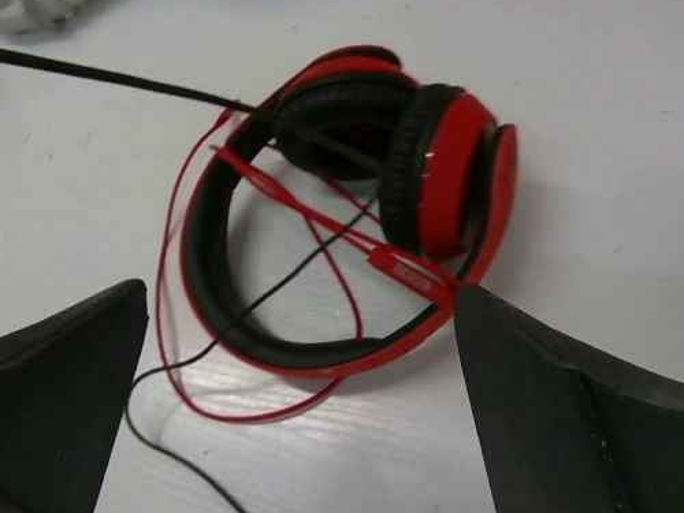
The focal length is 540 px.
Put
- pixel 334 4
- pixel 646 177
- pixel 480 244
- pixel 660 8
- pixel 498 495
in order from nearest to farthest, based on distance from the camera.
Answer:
pixel 498 495 < pixel 480 244 < pixel 646 177 < pixel 660 8 < pixel 334 4

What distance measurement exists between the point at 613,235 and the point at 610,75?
10.8cm

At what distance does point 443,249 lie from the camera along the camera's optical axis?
0.25 m

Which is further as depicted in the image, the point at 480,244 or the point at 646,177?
the point at 646,177

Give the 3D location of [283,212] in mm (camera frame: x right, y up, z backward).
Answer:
(-37, 28, -340)

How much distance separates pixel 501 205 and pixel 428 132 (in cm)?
4.7

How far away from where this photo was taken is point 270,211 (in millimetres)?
342

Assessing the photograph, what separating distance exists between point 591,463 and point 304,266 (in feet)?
0.82

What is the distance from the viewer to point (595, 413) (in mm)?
76

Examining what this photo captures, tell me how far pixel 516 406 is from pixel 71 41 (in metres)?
0.50

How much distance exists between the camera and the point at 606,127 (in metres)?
0.31

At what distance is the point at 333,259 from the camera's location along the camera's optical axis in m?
0.32

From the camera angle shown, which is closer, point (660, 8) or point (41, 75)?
point (660, 8)

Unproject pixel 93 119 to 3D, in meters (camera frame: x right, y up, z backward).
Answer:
(-0.199, 0.109, -0.415)

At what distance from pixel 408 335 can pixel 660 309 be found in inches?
5.00

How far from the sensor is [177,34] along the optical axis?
1.418ft

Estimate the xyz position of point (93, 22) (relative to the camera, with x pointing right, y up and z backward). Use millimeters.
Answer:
(-227, 213, -466)

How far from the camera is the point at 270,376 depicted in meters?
0.30

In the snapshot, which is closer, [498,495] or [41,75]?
[498,495]

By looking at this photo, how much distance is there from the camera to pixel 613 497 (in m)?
0.07

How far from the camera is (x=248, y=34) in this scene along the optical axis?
41.3 cm

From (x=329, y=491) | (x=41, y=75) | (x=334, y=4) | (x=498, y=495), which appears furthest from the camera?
(x=41, y=75)

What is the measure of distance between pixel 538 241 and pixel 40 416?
261mm
